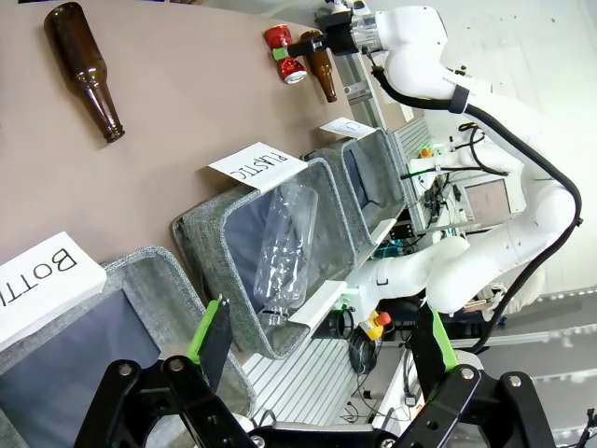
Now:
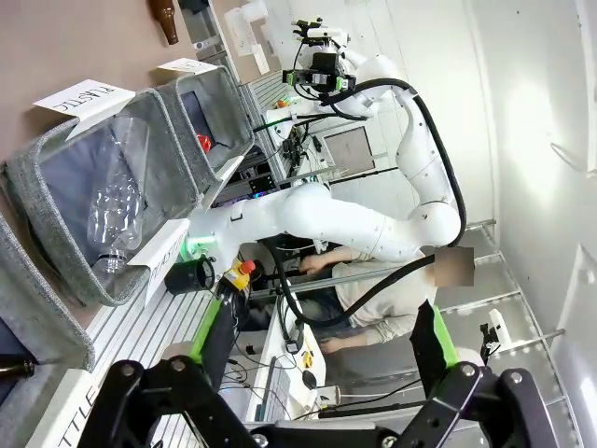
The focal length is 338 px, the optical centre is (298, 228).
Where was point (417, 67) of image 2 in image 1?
[554, 117]
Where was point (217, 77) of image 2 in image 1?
[374, 138]
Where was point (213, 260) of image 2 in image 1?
[352, 310]
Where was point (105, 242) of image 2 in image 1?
[269, 296]
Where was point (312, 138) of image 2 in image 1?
[452, 187]
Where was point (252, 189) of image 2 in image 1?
[391, 235]
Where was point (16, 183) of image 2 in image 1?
[194, 242]
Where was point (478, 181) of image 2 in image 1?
out of view
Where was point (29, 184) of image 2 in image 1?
[211, 248]
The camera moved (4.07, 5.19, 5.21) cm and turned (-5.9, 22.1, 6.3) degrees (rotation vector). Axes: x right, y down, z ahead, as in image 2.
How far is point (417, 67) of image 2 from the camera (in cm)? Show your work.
Same point in image 1: (554, 117)
Lens distortion: too large to triangulate
Depth by eye ≈ 294.4 cm
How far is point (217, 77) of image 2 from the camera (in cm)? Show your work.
Same point in image 1: (374, 138)
Lens distortion: too large to triangulate
Depth by eye ≈ 77.6 cm
